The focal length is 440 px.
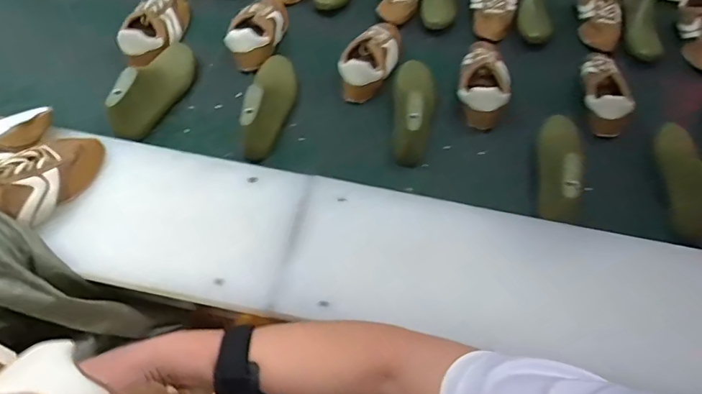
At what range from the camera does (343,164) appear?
32.22 inches

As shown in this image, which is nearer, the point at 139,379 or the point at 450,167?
the point at 139,379

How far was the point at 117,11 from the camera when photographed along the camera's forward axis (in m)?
1.038

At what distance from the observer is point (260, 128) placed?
77.5 cm

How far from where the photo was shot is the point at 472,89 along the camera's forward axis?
877 mm

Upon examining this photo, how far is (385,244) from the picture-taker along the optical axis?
781 millimetres

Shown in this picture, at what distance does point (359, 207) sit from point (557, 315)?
0.389 m

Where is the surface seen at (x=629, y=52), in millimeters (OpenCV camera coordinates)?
(735, -382, 1169)

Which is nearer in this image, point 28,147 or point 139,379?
point 139,379

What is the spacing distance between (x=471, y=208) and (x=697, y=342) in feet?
1.290

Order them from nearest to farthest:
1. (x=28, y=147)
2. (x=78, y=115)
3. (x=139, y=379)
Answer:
(x=139, y=379) < (x=28, y=147) < (x=78, y=115)

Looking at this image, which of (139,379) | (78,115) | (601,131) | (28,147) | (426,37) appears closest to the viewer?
(139,379)

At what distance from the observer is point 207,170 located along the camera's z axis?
733mm

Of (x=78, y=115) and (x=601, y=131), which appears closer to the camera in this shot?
(x=78, y=115)

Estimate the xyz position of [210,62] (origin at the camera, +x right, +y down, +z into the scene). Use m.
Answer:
(-0.307, -0.293, 0.969)

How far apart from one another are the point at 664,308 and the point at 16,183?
3.215 feet

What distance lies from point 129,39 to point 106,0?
268 millimetres

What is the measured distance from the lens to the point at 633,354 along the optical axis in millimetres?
726

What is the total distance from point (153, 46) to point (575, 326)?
97.3 cm

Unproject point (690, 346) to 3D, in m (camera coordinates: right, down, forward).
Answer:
(0.523, 0.231, 0.684)

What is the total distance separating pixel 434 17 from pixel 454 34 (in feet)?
0.294

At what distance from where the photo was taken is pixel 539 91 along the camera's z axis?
1.048 m

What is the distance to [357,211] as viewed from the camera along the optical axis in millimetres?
751
